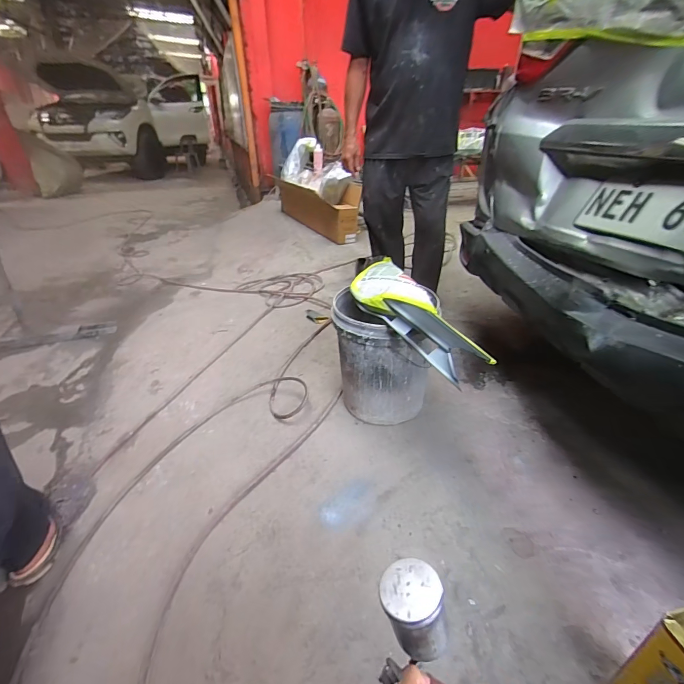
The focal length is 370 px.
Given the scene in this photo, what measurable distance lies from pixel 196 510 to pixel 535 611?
31.85 inches

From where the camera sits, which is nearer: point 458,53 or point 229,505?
point 229,505

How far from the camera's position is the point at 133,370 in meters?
1.57

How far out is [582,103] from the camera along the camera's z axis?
0.90m

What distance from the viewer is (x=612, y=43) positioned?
821mm

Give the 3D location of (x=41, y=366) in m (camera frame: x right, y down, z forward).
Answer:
(-1.368, 0.112, 1.662)

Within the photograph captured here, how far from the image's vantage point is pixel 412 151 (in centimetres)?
134.1

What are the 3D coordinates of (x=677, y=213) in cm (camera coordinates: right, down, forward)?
(63.2, -24.2, 68.9)

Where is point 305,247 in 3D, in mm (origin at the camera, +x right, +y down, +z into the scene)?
(-258, -673, 2603)

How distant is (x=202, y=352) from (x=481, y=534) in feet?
4.18

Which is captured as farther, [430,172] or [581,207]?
[430,172]

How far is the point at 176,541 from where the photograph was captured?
2.915 feet

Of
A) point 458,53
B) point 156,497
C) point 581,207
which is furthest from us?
point 458,53

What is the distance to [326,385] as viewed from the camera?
4.292 feet

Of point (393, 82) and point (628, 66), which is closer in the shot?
point (628, 66)

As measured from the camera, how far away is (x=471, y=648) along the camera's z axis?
2.238 feet

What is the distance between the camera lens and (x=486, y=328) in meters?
1.50

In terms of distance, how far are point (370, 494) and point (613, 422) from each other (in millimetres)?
702

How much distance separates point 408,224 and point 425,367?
1098 mm

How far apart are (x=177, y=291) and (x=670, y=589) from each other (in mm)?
2522

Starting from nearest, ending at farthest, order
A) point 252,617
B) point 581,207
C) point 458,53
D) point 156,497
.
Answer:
point 252,617 → point 581,207 → point 156,497 → point 458,53

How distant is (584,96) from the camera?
2.930 feet

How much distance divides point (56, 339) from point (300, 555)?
1744mm
